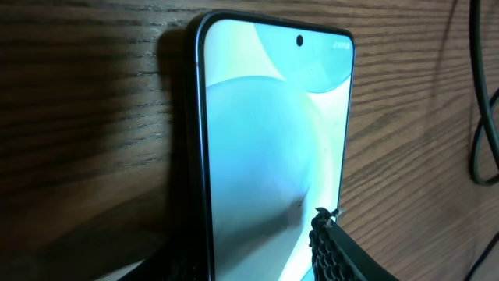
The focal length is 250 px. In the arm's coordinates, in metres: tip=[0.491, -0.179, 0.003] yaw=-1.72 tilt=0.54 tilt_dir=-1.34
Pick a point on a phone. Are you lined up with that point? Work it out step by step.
Phone: pixel (270, 63)
Where the gripper would land: (247, 230)
Gap right in the picture ≈ 0.007 m
Gap up in the picture ≈ 0.060 m
Picture right, in the arm's axes = (cos(yaw), sin(yaw)) = (cos(-1.72), sin(-1.72)) = (-0.149, -0.989)
Picture up, in the arm's axes = (-sin(yaw), cos(yaw)) = (0.989, -0.149)
Move = gap right × picture right + gap up × picture up = 0.007 × (-0.149, -0.989) + 0.060 × (0.989, -0.149) = (0.058, -0.016) m
New position = tip + move = (0.491, -0.179) + (0.058, -0.016) = (0.549, -0.195) m
Distance to move = √(0.058² + (-0.016)²) = 0.060 m
Lined up (within 0.02 m)? 0.060 ≥ 0.02, so no
